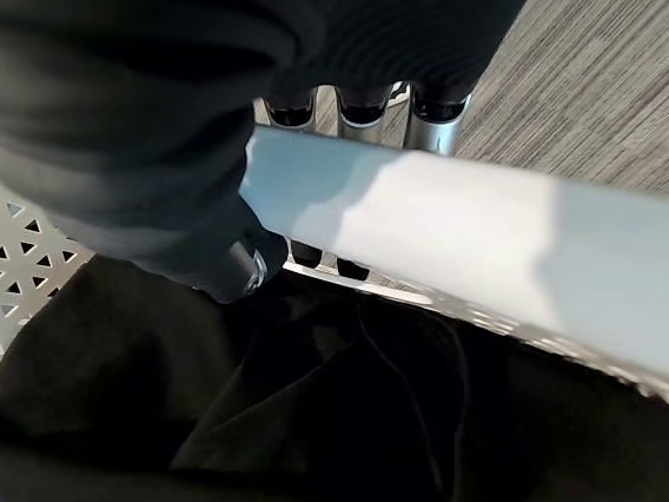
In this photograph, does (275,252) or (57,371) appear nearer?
(275,252)

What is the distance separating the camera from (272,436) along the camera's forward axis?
0.12 meters

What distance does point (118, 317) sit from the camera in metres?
0.15

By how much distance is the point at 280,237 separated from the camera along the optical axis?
0.340 ft

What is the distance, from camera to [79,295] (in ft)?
0.50

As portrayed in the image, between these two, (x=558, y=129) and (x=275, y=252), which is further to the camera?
(x=558, y=129)

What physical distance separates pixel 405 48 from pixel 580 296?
0.177ft

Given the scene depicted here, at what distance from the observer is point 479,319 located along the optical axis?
0.13 metres

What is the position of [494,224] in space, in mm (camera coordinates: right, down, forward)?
(31, -5, 75)

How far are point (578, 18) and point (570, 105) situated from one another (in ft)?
0.53

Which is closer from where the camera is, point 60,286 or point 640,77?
point 60,286

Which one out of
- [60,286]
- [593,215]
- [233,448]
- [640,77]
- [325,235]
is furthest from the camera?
[640,77]

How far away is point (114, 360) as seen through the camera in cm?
14.0

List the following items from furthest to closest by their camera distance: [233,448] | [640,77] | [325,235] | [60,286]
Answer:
[640,77] > [60,286] > [233,448] > [325,235]

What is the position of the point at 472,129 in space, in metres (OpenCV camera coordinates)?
(0.279, -0.244, 0.790)

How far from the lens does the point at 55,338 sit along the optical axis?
0.14 m

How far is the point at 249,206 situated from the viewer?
90 mm

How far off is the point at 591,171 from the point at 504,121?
189 mm

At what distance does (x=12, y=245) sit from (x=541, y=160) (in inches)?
28.99

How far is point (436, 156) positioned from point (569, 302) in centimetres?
3.9

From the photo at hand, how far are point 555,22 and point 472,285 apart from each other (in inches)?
33.26

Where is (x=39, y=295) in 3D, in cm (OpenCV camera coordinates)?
(-13.3, 2.0, 16.4)

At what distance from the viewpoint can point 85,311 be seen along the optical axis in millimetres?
149
